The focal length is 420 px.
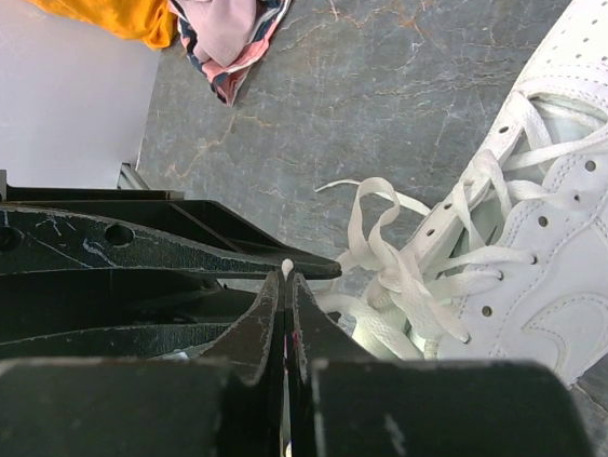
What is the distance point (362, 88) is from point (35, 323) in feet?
0.898

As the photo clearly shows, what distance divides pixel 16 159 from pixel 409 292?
28.69 inches

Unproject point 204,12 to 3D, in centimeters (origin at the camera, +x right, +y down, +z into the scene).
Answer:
(-10.9, -23.8, 45.5)

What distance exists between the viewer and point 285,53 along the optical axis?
0.409m

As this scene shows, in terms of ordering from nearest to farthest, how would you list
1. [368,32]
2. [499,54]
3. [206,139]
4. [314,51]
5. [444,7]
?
[499,54] → [444,7] → [368,32] → [314,51] → [206,139]

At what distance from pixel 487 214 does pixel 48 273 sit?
16.4 centimetres

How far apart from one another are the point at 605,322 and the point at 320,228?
0.227 meters

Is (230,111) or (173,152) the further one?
(173,152)

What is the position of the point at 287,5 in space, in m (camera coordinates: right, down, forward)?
(-0.016, -0.215, 0.403)

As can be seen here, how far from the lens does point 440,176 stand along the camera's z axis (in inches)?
10.94

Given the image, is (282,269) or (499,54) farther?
(499,54)

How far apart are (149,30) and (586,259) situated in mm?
625

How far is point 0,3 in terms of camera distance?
22.20 inches

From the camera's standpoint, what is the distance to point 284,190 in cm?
40.1

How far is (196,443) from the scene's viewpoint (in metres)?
0.033

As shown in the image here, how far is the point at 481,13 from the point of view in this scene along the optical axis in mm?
260

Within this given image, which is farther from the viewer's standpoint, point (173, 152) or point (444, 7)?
point (173, 152)

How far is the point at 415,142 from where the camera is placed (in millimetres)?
293

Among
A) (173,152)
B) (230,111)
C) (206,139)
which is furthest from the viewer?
(173,152)

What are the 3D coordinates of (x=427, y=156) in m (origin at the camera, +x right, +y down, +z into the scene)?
(0.083, -0.049, 0.286)

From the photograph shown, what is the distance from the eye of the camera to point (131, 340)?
151 mm

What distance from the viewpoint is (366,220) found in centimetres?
32.3

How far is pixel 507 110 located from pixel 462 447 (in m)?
0.179
